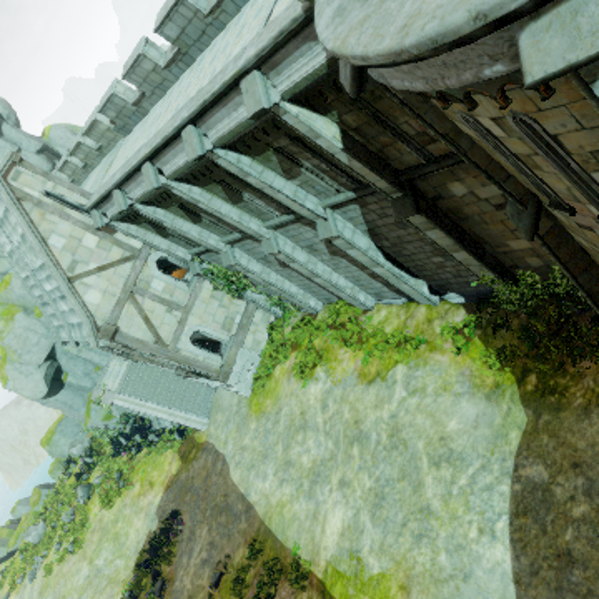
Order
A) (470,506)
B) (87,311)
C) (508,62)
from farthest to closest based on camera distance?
1. (87,311)
2. (470,506)
3. (508,62)

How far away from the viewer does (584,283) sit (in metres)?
10.5

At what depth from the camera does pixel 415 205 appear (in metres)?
13.0

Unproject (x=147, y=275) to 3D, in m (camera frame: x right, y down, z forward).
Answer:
(-6.64, -1.15, 25.50)

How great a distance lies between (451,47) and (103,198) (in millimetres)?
19504

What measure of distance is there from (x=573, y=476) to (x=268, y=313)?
1826cm

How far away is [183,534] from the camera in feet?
89.6

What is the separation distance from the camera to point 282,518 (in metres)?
21.2

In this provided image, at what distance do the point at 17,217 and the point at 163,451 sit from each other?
16.5 metres

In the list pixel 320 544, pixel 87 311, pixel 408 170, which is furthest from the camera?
pixel 87 311

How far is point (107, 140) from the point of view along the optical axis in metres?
26.0

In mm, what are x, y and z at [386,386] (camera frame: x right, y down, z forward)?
(3151, 3045, 18569)

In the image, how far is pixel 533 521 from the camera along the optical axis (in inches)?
491

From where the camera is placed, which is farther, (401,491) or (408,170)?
(401,491)

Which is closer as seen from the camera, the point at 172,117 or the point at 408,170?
the point at 408,170

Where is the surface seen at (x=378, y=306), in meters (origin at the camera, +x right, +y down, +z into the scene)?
(3.29, 0.28, 21.32)

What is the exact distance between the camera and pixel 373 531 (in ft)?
53.8

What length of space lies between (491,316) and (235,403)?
16.1 meters

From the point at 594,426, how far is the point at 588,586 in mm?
3475

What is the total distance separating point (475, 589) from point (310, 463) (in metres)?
9.01

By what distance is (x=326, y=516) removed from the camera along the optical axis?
61.5ft

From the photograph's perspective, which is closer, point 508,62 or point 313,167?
point 508,62

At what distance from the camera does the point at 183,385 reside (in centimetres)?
3173
